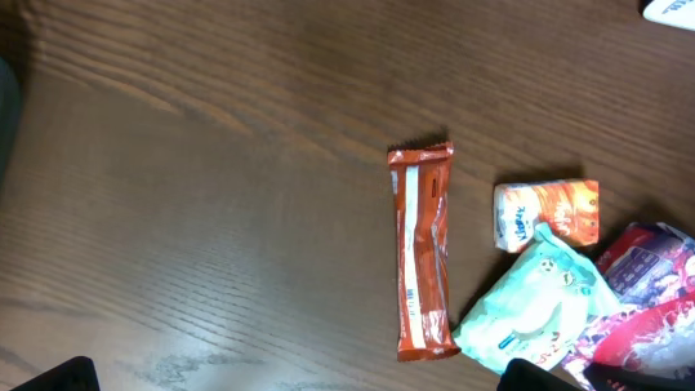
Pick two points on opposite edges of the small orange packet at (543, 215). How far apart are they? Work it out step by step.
Real span ≈ 7.9 cm
Edge pixels: (494, 219), (599, 212)
Span in pixels = sqrt((599 - 494)^2 + (219 - 212)^2) = 105 px
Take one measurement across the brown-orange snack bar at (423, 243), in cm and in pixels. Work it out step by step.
Real span ≈ 17.7 cm
Edge pixels: (420, 149), (427, 358)
Span in pixels = sqrt((427 - 420)^2 + (358 - 149)^2) = 209 px
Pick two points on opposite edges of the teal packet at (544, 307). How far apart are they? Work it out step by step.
Real span ≈ 11.5 cm
Edge pixels: (492, 369), (586, 258)
Span in pixels = sqrt((586 - 492)^2 + (369 - 258)^2) = 145 px
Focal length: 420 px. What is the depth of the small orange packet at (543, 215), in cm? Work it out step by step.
Distance = focal length * real span / span in pixels = 420 * 7.9 / 105 = 31.6 cm
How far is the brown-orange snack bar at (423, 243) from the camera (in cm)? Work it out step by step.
Distance = focal length * real span / span in pixels = 420 * 17.7 / 209 = 35.6 cm
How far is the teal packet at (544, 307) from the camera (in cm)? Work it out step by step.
Distance = focal length * real span / span in pixels = 420 * 11.5 / 145 = 33.3 cm
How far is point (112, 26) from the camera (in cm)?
33.8
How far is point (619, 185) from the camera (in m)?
0.36
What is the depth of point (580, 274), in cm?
31.2
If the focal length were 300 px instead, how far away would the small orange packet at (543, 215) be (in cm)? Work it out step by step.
Distance = focal length * real span / span in pixels = 300 * 7.9 / 105 = 22.6 cm
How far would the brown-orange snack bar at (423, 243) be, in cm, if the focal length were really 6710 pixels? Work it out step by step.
Distance = focal length * real span / span in pixels = 6710 * 17.7 / 209 = 568.3 cm
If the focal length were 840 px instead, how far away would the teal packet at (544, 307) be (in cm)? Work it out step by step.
Distance = focal length * real span / span in pixels = 840 * 11.5 / 145 = 66.6 cm
